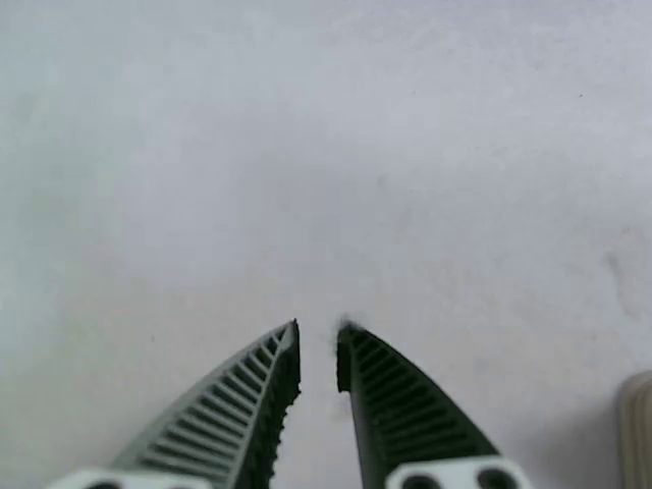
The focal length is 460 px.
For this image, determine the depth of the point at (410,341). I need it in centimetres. 17 cm
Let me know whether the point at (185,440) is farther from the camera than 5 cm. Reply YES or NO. YES
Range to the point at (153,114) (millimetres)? 187 mm
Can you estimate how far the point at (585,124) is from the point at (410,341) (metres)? 0.12 m
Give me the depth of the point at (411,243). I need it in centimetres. 18 cm
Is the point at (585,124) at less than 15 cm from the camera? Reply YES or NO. NO
